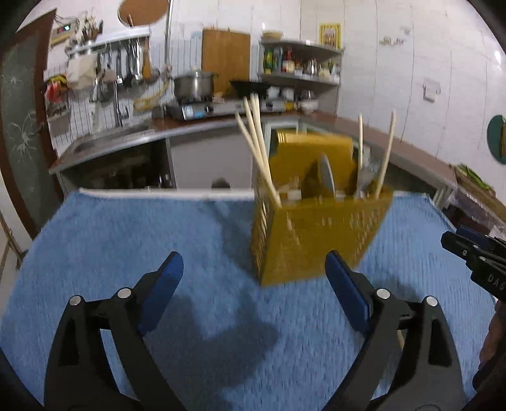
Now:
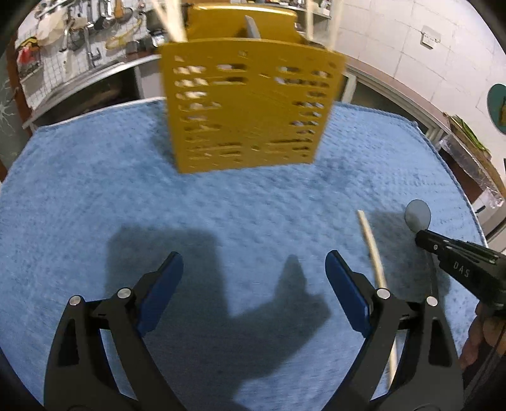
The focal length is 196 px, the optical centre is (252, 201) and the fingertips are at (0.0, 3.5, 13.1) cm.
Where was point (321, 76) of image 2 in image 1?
[374, 217]
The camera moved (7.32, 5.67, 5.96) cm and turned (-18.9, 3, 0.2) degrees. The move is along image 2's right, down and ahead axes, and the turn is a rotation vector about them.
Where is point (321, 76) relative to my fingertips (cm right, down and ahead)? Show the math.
Match in image 1: (374, 217)
Lens distortion: too large to triangulate
Depth: about 13.3 cm
Right of the camera: about 5.7 cm
Down from the camera: about -10.5 cm
From the fingertips = (right, down, depth) - fingertips = (5.7, -10.5, 13.3) - (0.0, 3.5, 13.1) = (5.7, -14.0, 0.2) cm
Would closing now pinch that exact spot? no
